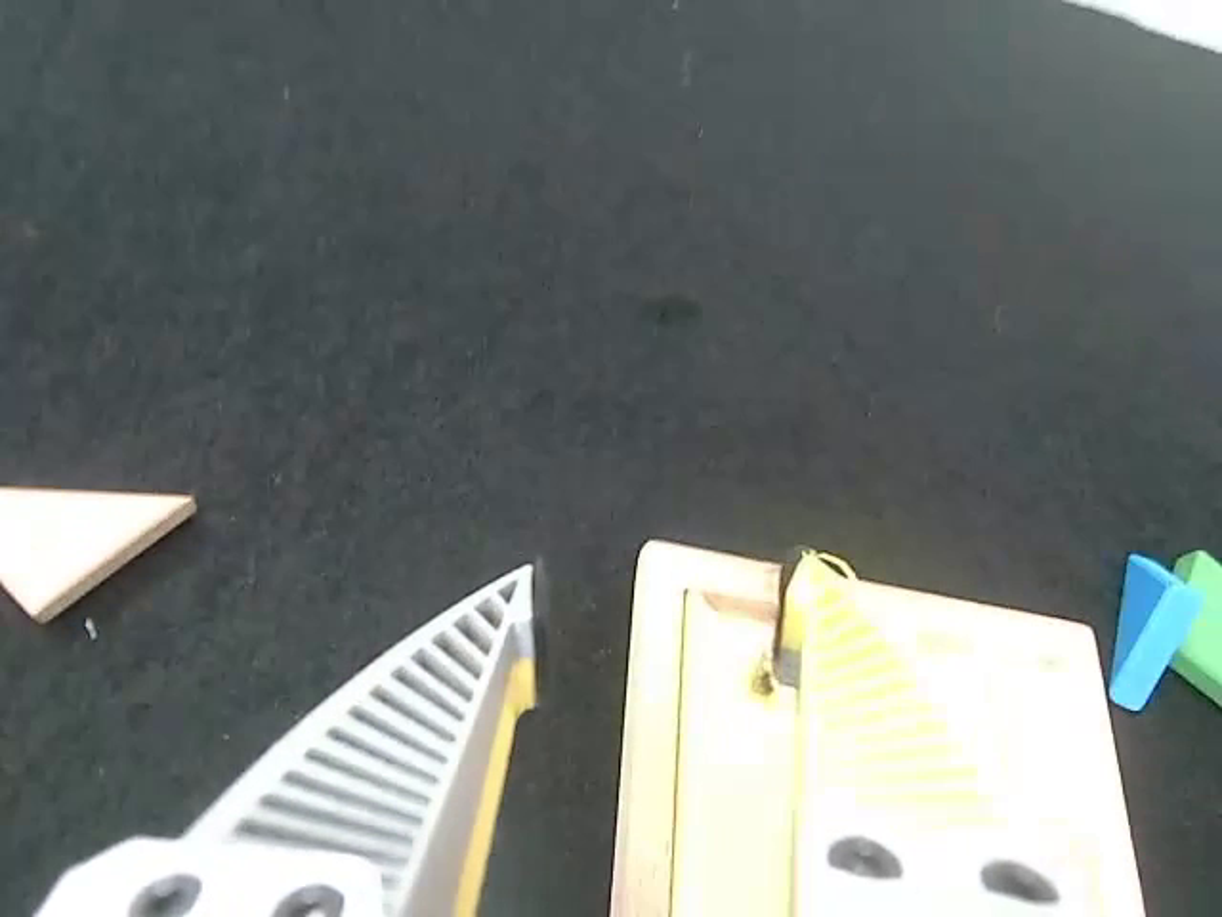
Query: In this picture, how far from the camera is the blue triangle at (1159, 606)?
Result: About 0.222 meters.
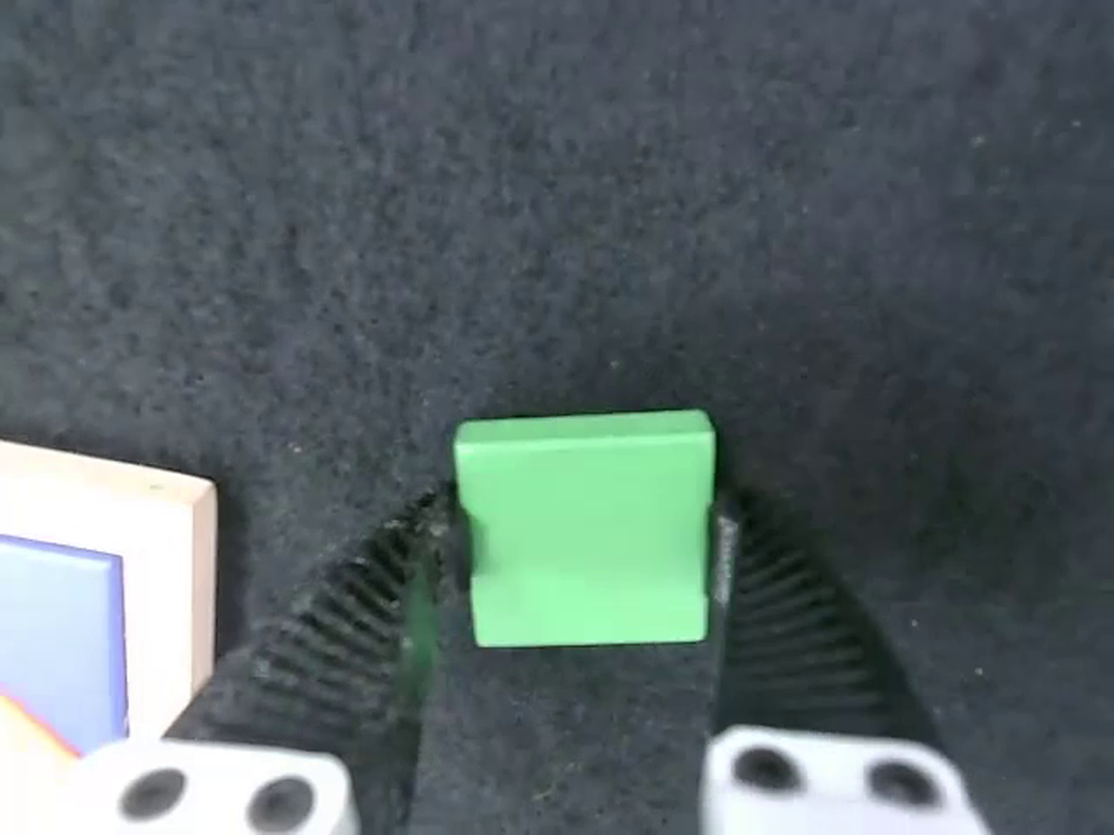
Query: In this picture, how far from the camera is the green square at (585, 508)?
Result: About 0.113 meters.
